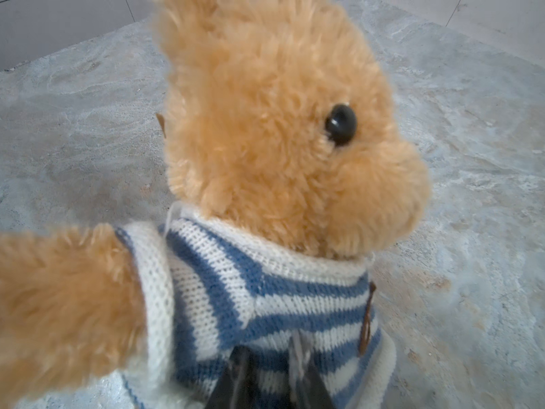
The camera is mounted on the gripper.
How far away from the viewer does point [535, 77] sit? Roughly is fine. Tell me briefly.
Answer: Around 14 in.
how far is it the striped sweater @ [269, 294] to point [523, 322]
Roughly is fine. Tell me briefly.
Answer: Around 9 in, point to point.
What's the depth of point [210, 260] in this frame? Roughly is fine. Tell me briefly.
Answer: Approximately 3 in.
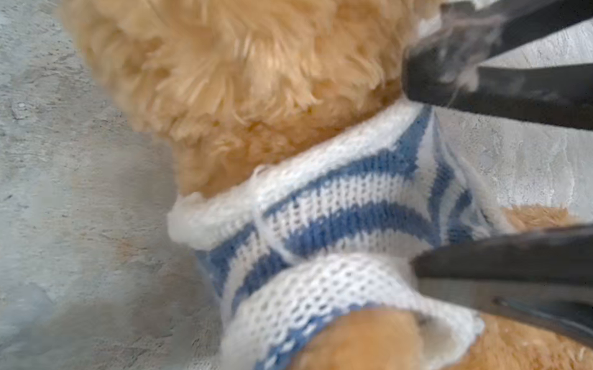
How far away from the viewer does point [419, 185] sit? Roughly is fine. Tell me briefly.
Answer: Around 4 in.
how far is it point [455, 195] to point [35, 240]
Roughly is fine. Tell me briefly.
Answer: Around 6 in, point to point.
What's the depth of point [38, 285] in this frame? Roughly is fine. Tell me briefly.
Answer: Approximately 6 in.
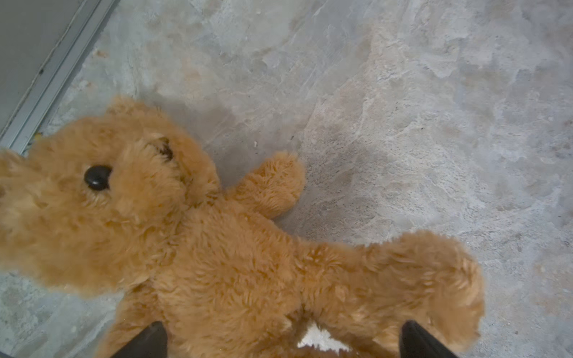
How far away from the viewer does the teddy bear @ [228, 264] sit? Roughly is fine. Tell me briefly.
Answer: Around 6 in.
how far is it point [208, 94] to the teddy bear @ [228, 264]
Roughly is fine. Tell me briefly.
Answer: Around 6 in, point to point.
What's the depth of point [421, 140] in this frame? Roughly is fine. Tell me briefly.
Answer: Approximately 10 in.
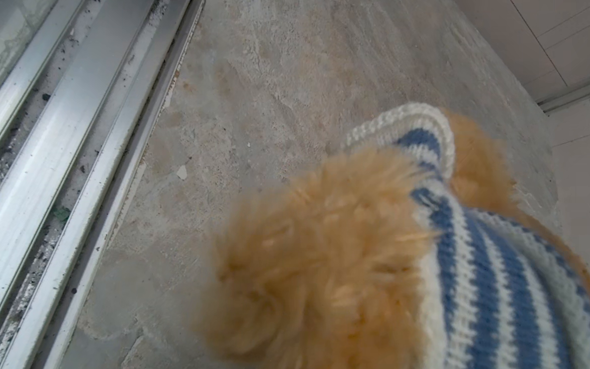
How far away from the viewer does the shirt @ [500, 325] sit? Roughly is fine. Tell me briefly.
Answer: Around 3 in.
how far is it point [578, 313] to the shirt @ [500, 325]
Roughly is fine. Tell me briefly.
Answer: Around 1 in, point to point.
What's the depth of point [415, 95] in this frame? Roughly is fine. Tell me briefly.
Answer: Approximately 16 in.
